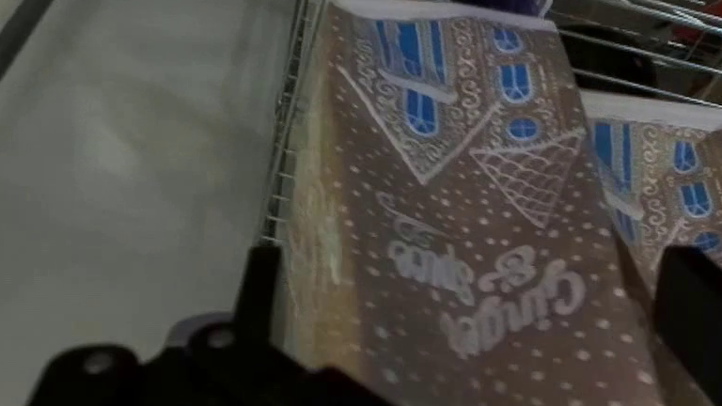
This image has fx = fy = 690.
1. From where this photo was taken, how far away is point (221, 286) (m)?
about 0.859 m
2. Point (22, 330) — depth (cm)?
about 71.8 cm
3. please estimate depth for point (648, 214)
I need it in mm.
about 548 mm
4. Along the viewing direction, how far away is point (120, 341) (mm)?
about 754 mm
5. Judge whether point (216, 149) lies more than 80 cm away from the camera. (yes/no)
yes
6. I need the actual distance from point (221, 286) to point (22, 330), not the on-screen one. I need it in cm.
about 23.2 cm
